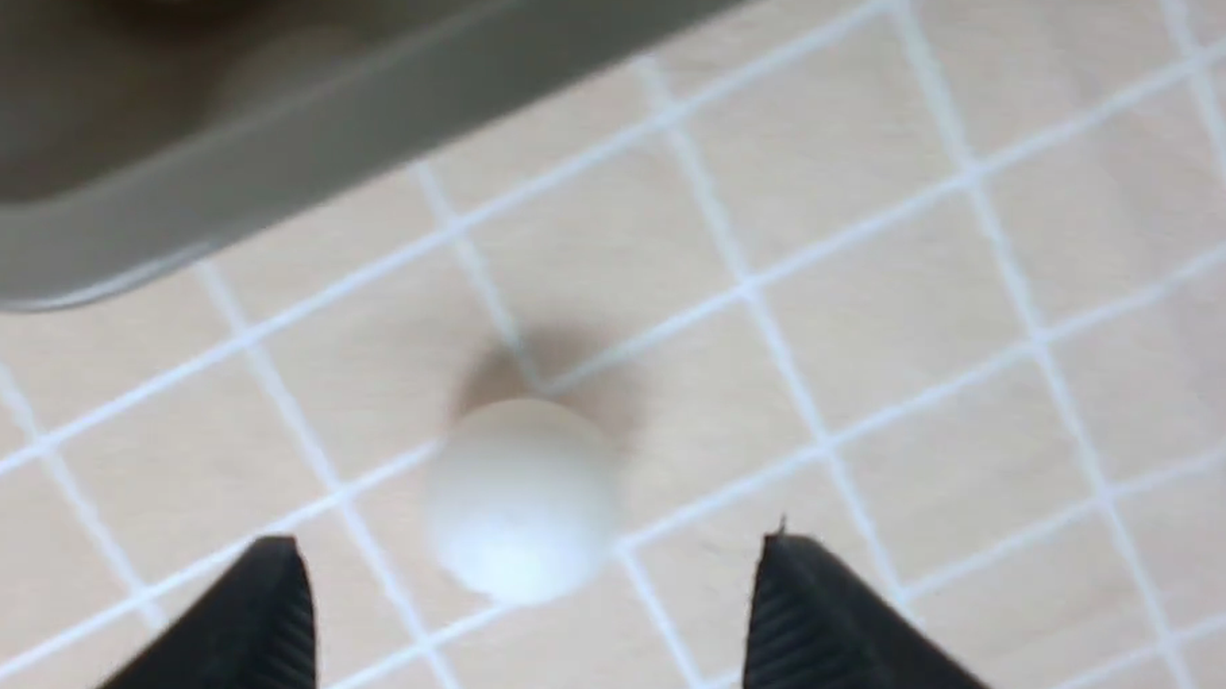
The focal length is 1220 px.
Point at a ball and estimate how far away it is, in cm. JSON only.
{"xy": [525, 493], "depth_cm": 21.9}
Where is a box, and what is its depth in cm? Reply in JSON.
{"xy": [43, 238], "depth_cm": 15.2}
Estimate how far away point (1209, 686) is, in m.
0.271
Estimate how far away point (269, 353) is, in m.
0.248
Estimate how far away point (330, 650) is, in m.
0.264
